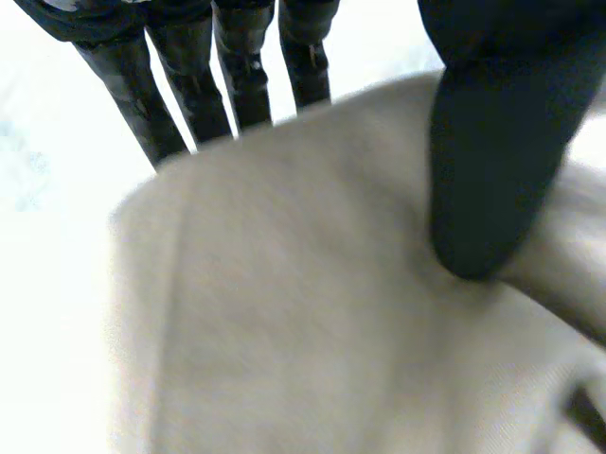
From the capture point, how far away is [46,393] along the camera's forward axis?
540 mm

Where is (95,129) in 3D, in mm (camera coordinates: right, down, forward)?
(-349, -169, 616)

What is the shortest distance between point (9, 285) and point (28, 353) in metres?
0.105

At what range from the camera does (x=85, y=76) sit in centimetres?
61.2

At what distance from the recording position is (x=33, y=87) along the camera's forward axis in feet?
1.855

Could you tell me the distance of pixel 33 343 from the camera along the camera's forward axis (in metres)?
0.548

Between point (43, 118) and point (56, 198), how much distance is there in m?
0.124

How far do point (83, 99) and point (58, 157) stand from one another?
10.7 centimetres

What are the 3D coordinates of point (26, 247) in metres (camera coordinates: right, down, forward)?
(-0.413, 0.026, 0.549)

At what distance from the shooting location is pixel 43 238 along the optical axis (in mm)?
563

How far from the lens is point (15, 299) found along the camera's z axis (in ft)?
1.762

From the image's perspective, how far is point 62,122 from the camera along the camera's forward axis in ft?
1.923

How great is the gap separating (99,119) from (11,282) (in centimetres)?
28.8

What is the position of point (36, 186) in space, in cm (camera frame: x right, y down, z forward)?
(-40.7, -6.6, 56.1)

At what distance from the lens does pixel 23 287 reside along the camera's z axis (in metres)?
0.543

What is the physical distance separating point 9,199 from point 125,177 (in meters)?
0.165

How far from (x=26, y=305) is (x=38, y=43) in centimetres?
40.2

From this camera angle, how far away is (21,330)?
0.540 m
